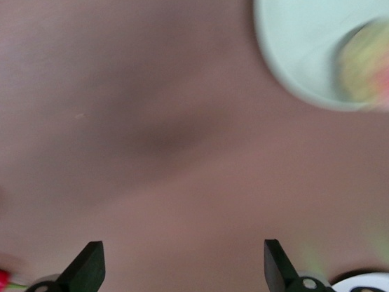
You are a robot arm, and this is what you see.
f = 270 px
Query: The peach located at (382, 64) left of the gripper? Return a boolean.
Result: False
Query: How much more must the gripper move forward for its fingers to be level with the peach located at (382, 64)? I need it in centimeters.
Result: 10.0
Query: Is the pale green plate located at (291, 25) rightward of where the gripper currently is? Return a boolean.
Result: True
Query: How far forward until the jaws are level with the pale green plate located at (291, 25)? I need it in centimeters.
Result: 10.5
